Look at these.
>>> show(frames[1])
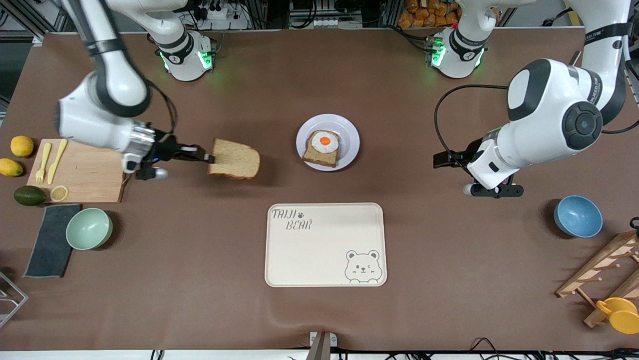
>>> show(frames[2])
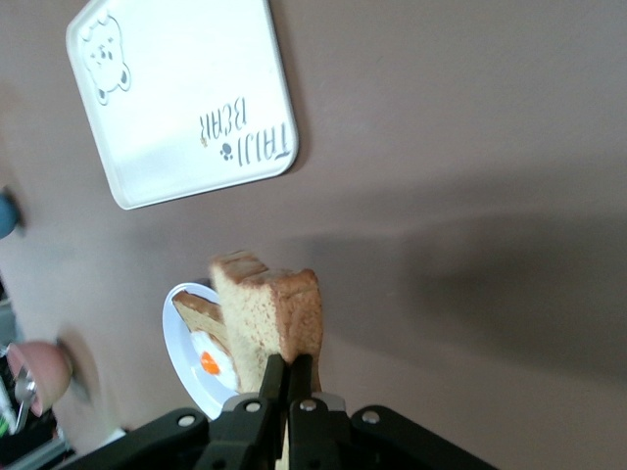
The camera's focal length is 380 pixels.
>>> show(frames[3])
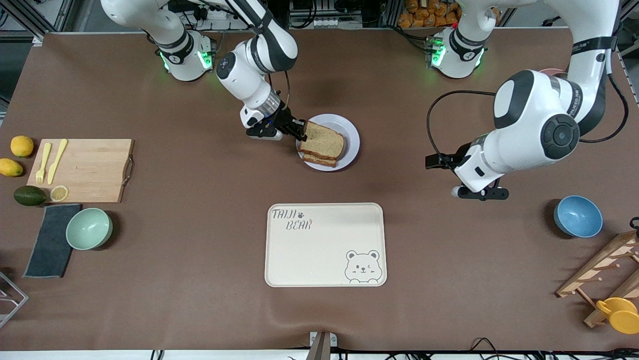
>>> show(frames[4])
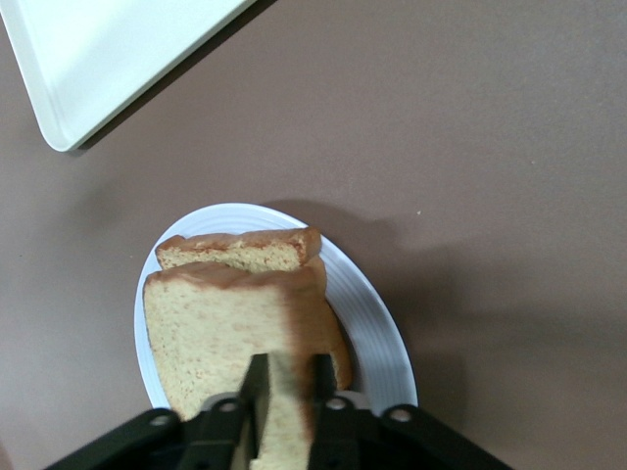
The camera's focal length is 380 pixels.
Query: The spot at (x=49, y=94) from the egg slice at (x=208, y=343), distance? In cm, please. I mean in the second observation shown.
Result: Estimated: 53.0 cm.
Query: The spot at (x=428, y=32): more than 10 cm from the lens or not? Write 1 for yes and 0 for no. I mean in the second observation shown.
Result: 1
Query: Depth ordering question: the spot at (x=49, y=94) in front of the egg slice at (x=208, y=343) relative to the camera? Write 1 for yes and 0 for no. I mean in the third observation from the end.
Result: 0
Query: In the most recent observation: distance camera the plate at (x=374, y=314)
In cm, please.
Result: Depth: 19.1 cm.
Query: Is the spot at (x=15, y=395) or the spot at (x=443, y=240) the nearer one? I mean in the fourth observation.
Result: The spot at (x=443, y=240), it seems.
